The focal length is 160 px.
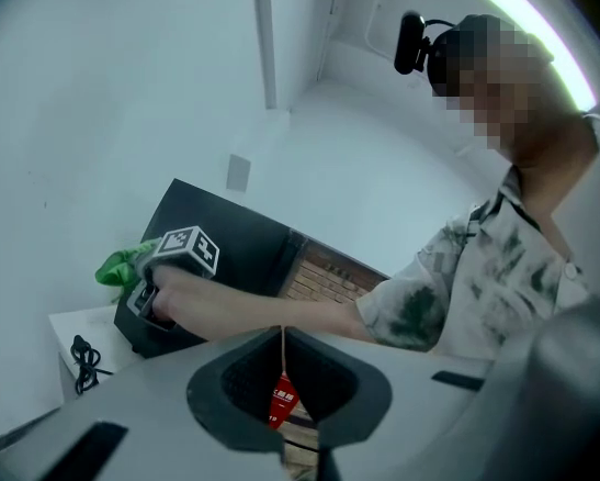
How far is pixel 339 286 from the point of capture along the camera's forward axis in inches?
47.24

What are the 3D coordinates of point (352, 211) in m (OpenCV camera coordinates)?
(0.373, -0.204, 1.148)

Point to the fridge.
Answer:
(222, 258)

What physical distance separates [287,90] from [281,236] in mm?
1350

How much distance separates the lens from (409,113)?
143.1 cm

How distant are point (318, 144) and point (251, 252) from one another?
122.1 centimetres

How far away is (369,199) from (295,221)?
0.576 metres

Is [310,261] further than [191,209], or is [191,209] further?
[310,261]

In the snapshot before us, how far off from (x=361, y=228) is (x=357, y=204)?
0.583 ft

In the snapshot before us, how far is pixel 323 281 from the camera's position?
3.912 ft

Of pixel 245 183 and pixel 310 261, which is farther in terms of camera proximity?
pixel 310 261

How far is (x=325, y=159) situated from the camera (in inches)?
47.13

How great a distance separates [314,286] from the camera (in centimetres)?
118.0

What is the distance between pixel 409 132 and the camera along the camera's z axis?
1.371m

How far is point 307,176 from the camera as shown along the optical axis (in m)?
1.157

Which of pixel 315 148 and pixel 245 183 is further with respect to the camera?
pixel 315 148

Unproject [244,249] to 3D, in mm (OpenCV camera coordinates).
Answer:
(-112, 19, 319)

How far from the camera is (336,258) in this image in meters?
1.230
